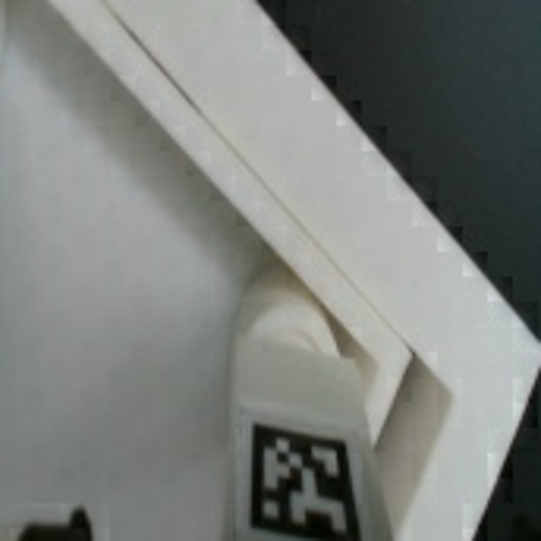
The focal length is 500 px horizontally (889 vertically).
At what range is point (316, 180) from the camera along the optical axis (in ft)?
0.443

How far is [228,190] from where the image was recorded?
0.133 meters

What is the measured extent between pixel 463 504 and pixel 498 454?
0.013 metres

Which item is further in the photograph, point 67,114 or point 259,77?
point 67,114

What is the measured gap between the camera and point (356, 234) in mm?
138

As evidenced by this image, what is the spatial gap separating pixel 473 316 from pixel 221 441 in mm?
84

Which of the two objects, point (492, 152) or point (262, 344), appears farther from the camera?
point (492, 152)

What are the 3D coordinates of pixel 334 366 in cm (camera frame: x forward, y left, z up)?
(12.3, -1.6, -1.3)

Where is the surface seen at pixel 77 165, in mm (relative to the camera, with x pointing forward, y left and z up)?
(156, 61, 19)

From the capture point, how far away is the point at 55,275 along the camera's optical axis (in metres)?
0.160

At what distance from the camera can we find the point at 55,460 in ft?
0.548

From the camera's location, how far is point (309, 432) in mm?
104

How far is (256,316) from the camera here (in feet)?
0.473

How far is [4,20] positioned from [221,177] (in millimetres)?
71

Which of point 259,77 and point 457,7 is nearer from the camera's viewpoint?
point 259,77

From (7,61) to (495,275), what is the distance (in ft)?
0.533

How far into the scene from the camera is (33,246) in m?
0.158

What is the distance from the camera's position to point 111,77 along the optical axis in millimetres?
154

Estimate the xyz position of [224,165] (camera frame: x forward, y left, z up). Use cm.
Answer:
(13.2, 1.2, 1.6)

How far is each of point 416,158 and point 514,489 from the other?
0.260ft

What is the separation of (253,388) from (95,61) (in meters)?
0.082
